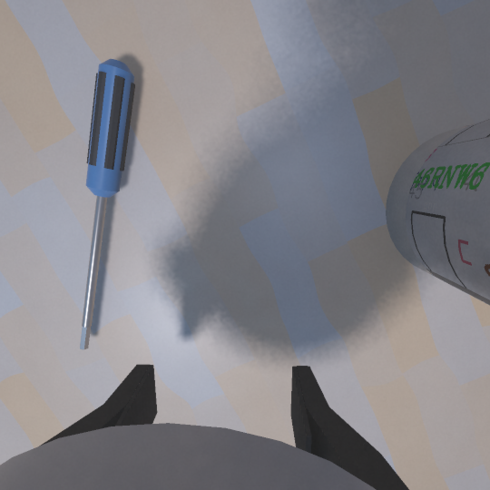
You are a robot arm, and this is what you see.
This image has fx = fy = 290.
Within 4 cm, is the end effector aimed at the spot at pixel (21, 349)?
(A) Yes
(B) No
B
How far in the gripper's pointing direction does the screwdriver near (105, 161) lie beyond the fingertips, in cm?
1.7 cm
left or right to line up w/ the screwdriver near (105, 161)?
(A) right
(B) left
B
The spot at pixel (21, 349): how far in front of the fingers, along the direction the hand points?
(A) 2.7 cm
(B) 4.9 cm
A
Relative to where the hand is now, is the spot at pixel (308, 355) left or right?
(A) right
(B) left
A
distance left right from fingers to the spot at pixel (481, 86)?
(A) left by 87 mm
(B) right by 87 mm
B
